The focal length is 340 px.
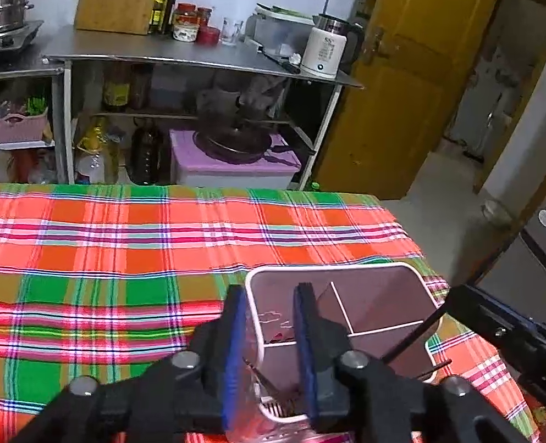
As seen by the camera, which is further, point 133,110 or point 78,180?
point 133,110

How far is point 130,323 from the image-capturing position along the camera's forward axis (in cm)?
29.4

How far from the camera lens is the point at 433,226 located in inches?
78.48

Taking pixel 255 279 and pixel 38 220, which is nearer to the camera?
pixel 255 279

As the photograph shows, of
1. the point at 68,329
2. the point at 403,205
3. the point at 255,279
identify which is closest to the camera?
the point at 255,279

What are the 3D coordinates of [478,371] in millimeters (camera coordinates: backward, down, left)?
(-347, 197, -264)

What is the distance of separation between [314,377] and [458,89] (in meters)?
2.055

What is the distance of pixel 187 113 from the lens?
1.365 m

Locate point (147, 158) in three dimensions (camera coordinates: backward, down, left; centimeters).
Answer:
(-147.5, -28.7, 58.1)

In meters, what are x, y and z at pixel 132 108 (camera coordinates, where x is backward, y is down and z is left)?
(-1.283, -0.473, 0.591)

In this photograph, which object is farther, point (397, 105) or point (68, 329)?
point (397, 105)

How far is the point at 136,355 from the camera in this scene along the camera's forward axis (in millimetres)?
270

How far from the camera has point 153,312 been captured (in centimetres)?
31.2

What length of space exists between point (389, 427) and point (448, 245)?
82.94 inches

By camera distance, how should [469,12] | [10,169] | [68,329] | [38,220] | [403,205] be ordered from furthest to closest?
[403,205] → [469,12] → [10,169] → [38,220] → [68,329]

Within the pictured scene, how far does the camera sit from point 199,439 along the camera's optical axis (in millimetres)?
234

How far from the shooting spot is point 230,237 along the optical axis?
434 mm

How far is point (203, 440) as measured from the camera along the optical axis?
23.4cm

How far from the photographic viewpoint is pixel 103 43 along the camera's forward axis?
36.32 inches

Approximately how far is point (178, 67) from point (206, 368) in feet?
4.629

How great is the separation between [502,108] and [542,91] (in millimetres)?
1363

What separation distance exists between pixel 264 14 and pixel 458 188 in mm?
2242

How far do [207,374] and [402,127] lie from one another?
1812mm
